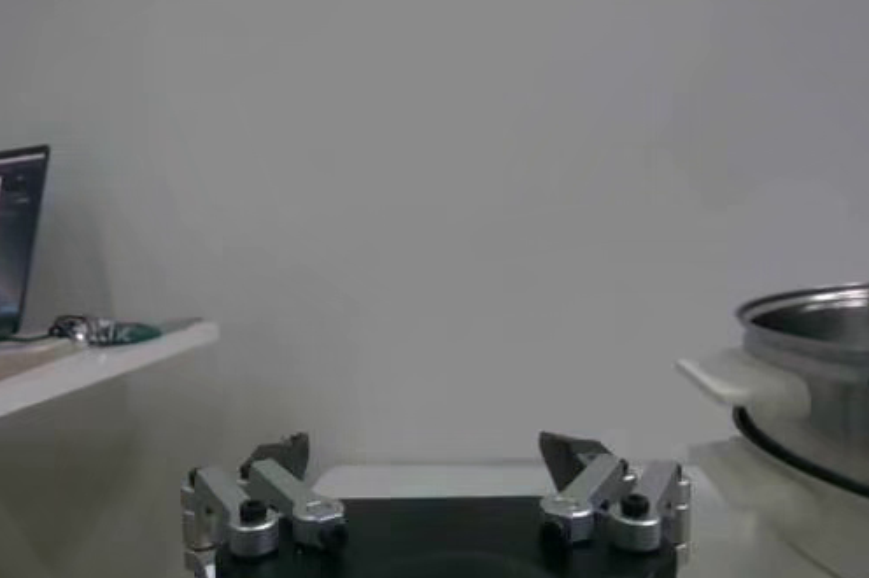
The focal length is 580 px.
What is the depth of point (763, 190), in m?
0.609
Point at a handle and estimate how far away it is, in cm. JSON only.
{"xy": [738, 380], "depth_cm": 32.2}
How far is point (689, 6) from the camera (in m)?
0.601
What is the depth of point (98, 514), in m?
0.915
